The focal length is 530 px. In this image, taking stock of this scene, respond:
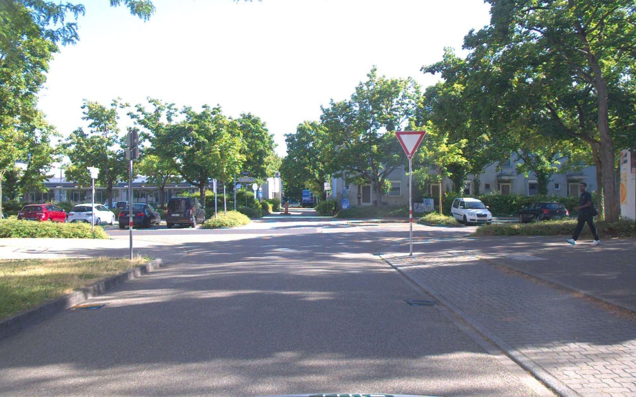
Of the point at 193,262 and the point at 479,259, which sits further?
the point at 193,262

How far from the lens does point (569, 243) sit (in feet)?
49.9

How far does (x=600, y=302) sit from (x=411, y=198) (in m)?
36.0

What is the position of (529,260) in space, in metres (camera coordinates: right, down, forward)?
(4.46, 1.35, 11.57)

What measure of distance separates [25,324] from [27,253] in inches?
388

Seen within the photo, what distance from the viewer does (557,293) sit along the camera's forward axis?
819 cm

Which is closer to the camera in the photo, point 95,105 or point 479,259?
point 479,259

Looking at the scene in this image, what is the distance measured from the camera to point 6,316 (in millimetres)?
6772

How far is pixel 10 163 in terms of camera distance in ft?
107

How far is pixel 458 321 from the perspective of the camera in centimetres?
684

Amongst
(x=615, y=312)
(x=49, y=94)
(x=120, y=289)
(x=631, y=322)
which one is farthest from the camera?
(x=49, y=94)

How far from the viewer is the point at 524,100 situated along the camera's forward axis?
17.5 metres

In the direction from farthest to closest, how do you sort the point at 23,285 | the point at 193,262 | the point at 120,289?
1. the point at 193,262
2. the point at 120,289
3. the point at 23,285

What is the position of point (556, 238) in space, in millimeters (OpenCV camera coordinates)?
(7372, 1307, 16866)

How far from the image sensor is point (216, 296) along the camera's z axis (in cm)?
862

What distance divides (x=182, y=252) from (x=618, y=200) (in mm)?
14171

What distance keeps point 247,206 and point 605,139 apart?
30.1m

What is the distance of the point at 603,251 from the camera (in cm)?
1272

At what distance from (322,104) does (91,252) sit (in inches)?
1095

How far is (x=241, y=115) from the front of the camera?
42.7 metres

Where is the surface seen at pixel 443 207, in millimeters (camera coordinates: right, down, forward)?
(9334, 935, 41498)

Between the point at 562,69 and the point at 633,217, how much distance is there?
6726mm

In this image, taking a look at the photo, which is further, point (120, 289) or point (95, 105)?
point (95, 105)
